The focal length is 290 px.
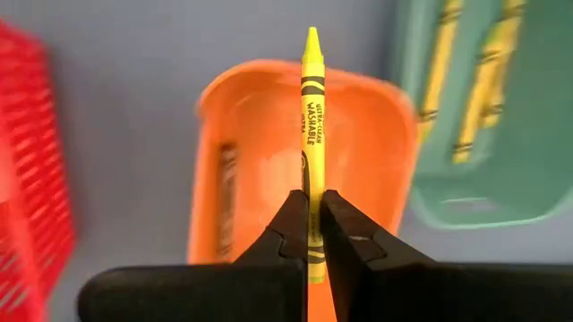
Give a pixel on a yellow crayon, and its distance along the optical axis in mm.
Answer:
(312, 107), 100 mm

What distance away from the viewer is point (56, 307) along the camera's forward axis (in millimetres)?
197

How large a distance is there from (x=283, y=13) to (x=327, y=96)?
0.176 feet

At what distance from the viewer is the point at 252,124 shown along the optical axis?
18.0cm

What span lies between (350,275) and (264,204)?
128 millimetres

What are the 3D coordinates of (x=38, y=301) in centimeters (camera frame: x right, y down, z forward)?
(-11.8, 6.7, 13.9)

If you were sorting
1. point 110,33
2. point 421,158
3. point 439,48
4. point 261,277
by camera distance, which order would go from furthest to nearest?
1. point 421,158
2. point 439,48
3. point 110,33
4. point 261,277

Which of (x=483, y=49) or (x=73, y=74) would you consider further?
(x=483, y=49)

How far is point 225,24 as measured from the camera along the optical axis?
0.540 ft

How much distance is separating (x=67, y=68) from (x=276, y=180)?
0.441ft

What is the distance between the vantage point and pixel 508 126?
0.20 meters

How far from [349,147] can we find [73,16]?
0.563 ft

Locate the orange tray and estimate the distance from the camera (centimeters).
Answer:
(251, 142), 18.3 centimeters

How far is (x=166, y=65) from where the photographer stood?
6.53 inches

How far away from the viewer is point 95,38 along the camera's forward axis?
0.16 m

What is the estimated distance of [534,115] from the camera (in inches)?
7.11

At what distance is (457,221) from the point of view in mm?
158

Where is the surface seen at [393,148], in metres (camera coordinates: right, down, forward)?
(0.055, -0.007, 0.149)

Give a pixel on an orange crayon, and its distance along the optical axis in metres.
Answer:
[226,192], 0.181 metres

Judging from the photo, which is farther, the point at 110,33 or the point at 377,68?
the point at 377,68
